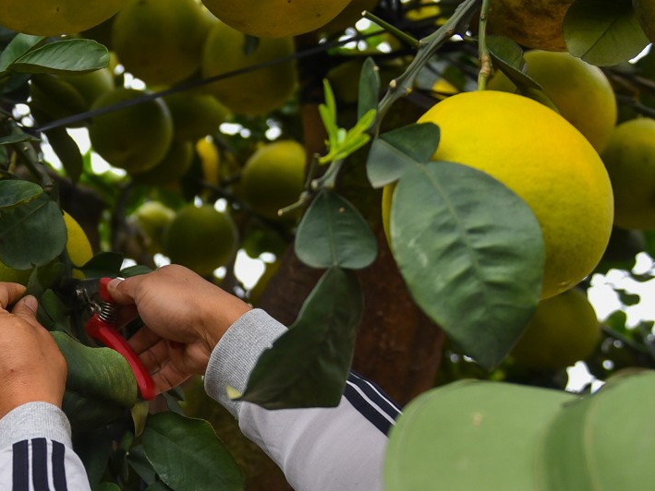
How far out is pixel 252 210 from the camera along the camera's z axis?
2.19 metres

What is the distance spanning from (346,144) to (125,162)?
1000 mm

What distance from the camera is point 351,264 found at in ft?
2.46

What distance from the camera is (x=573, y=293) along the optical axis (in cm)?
170

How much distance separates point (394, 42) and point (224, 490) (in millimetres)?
1035

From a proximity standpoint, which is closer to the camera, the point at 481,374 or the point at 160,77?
the point at 160,77

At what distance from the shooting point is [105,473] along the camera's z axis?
1.04 m

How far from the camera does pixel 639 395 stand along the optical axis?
0.74 metres

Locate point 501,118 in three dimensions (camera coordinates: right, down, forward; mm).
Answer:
(118, -87, 856)

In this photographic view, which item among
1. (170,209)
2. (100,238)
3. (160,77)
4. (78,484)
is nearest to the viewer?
(78,484)

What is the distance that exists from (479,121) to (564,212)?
9cm

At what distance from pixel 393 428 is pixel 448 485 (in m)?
0.07

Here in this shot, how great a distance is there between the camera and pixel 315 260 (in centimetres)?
75

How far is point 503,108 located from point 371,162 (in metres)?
0.13

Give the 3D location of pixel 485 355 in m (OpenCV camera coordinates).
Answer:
(0.09, 0.07, 0.70)

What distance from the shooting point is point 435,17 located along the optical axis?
1617 mm

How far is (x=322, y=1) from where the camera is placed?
1130 millimetres

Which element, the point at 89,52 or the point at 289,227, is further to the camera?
the point at 289,227

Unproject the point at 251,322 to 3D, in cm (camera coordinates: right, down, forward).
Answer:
(-7, 7, 109)

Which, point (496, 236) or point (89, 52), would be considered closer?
point (496, 236)

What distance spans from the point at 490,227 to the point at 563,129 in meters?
0.18

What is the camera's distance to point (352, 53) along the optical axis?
1.56 m

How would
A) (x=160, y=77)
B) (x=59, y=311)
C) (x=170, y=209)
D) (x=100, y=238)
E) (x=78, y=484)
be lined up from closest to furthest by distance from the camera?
(x=78, y=484) < (x=59, y=311) < (x=160, y=77) < (x=100, y=238) < (x=170, y=209)
